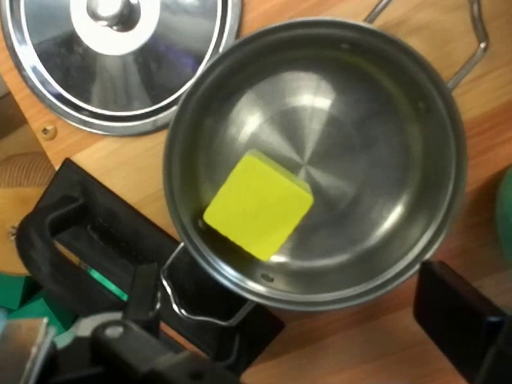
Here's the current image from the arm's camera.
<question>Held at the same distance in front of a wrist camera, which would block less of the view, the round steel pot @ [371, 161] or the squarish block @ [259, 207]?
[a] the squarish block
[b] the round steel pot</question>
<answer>a</answer>
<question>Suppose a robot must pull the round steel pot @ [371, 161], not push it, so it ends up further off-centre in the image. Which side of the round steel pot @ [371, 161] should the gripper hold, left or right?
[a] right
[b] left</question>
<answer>a</answer>
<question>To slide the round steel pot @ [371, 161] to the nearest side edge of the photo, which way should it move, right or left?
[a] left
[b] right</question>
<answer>b</answer>
